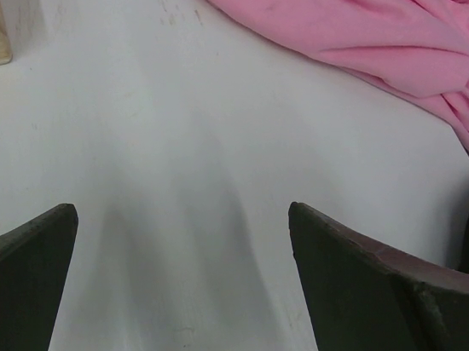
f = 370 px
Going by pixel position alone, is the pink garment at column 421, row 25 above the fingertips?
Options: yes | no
yes
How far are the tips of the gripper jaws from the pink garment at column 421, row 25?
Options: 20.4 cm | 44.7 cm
20.4 cm
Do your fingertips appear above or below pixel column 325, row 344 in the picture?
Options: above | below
above
